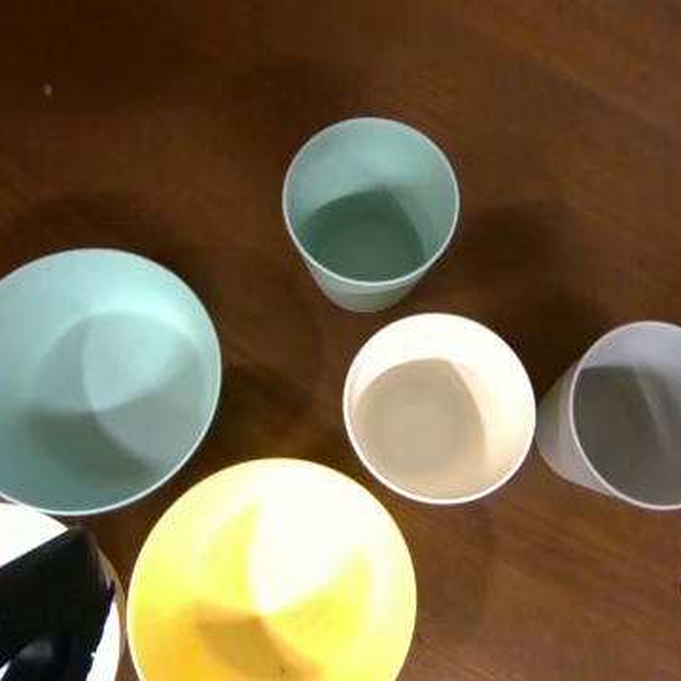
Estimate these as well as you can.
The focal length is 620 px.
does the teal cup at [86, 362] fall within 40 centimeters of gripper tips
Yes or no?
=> yes
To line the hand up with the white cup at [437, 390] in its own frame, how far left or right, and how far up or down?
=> right 1.8 centimeters, then down 9.6 centimeters
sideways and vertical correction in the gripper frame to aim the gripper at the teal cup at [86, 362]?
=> left 16.5 centimeters, then down 7.7 centimeters
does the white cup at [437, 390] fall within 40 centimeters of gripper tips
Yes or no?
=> yes
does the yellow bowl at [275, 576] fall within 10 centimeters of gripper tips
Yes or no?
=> no
